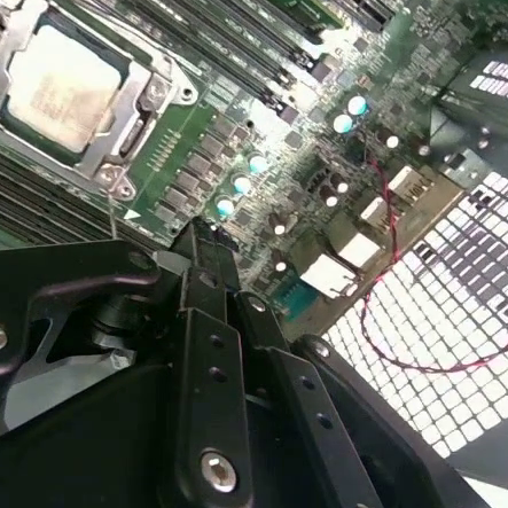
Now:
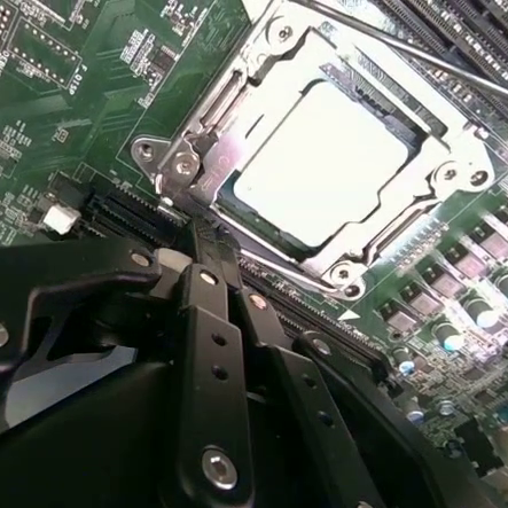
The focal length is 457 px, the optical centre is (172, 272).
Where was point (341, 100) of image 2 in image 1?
[61, 37]
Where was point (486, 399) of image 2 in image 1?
[262, 286]
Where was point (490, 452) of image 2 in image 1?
hidden
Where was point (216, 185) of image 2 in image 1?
out of view
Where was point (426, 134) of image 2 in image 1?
[129, 60]
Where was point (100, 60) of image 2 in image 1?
out of view
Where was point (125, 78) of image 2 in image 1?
out of view
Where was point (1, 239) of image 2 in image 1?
out of view
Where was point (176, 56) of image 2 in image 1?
out of view
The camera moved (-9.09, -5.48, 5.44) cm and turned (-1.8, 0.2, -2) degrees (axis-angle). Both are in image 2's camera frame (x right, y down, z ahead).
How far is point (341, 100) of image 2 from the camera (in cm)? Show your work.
Match in image 1: (61, 37)
Lens distortion: small
Corrected for the turn = (61, 37) rotated by (1.8, -0.2, 2) degrees = (66, 14)
Parallax in x = 66 - 341 = -275 px
Pixels from centre = 66 - 172 = -106 px
Depth = (focal length * move right - pixels from centre * move ahead) / parallax = (457 * (-9.09) - (-106) * 5.44) / (-275) = (-4154.13 - (-576.64)) / (-275) = -3577.49 / (-275) = 13.0 cm
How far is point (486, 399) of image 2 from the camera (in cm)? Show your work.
Match in image 1: (262, 286)
Lens distortion: too large to triangulate
Depth ~ 20.1 cm
